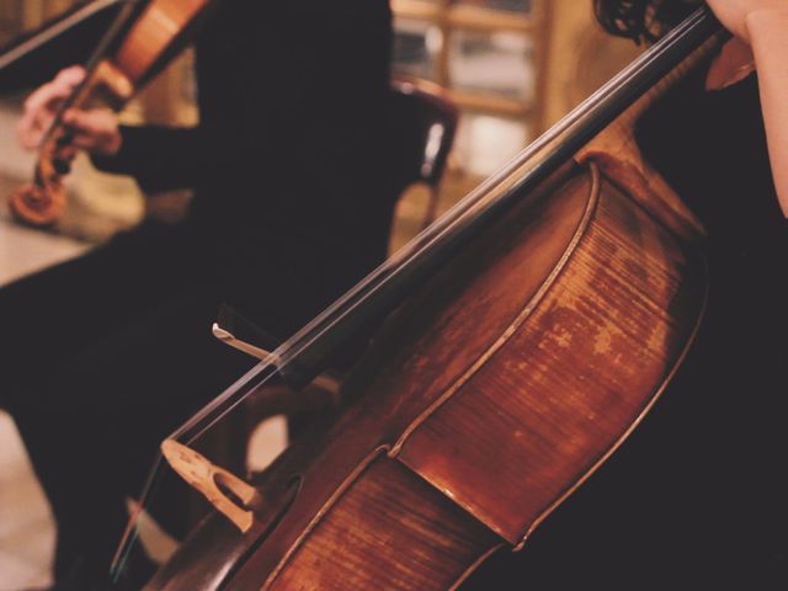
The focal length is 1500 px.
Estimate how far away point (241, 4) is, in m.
2.607
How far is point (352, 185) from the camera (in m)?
2.610
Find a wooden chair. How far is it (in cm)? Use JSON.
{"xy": [421, 137], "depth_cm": 286.5}
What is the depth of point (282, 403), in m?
2.577
